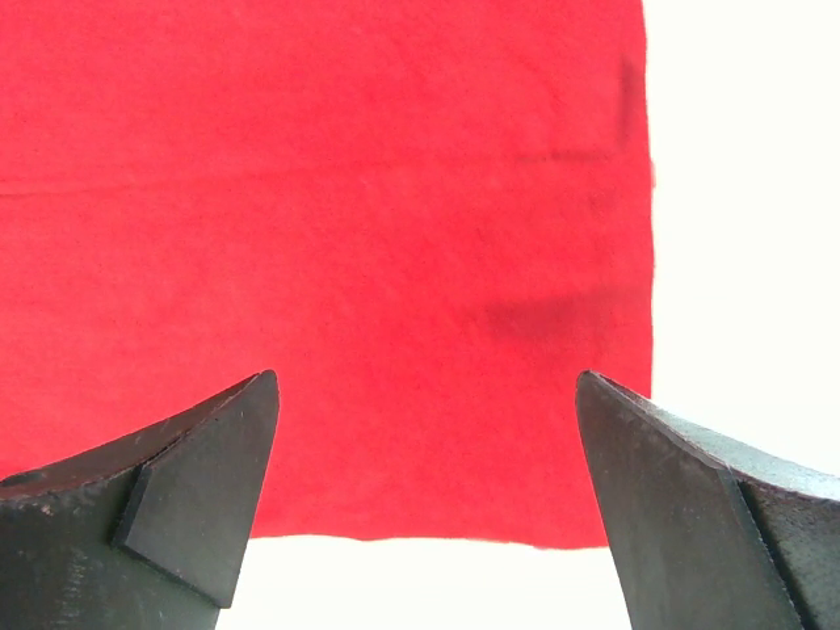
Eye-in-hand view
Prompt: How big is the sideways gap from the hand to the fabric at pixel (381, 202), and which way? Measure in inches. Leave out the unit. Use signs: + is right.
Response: -0.8

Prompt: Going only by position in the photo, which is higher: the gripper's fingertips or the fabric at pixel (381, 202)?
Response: The fabric at pixel (381, 202)

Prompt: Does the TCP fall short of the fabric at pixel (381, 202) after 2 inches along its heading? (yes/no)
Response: Yes

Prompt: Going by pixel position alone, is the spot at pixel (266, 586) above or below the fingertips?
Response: Below

